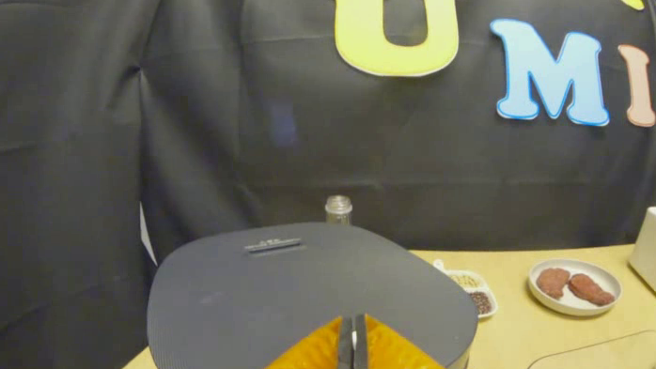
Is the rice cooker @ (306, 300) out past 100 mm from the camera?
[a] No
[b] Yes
[b] Yes
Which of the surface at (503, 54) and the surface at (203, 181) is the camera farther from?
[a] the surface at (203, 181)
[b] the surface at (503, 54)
[a] the surface at (203, 181)
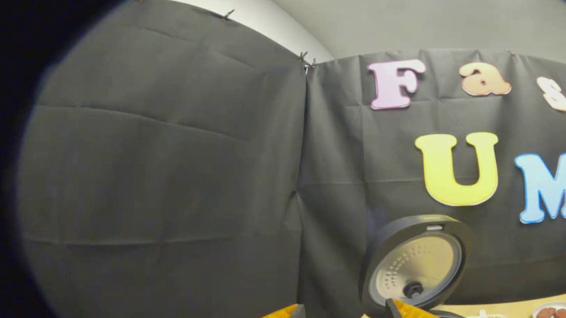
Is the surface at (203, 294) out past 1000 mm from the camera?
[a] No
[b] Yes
[a] No
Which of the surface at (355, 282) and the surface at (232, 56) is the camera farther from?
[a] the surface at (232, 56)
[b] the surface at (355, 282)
[a] the surface at (232, 56)
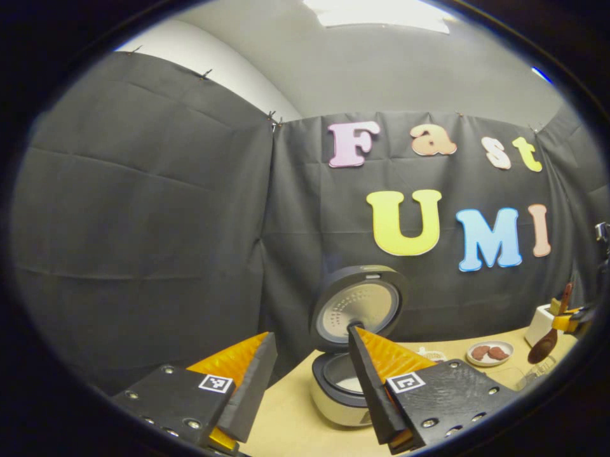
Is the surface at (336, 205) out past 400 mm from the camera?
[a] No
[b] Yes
[b] Yes
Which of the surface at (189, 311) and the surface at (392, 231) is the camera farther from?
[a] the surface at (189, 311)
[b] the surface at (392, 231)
[b] the surface at (392, 231)
